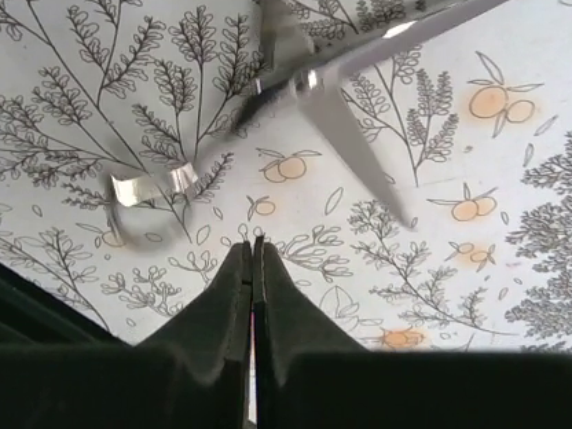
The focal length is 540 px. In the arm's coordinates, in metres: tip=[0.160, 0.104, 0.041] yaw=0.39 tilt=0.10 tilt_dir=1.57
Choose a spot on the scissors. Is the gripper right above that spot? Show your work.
Scissors: pixel (305, 77)
Where the gripper would land: (251, 176)
Error right in the image ~ 0.016 m
Error up in the image ~ 0.038 m
Image right, in the arm's axes = (cos(yaw), sin(yaw)) = (cos(0.39), sin(0.39)) = (0.925, 0.380)
Image up, in the arm's axes = (-sin(yaw), cos(yaw)) = (-0.380, 0.925)
Move = error right * image right + error up * image up = 0.016 * (0.925, 0.380) + 0.038 * (-0.380, 0.925) = (0.000, 0.041) m
Target = tip + move = (0.160, 0.104) + (0.000, 0.041) = (0.160, 0.145) m
Length of the move = sqrt(0.000**2 + 0.041**2) = 0.041 m
Lined up (within 0.02 m)? 0.041 >= 0.02, so no
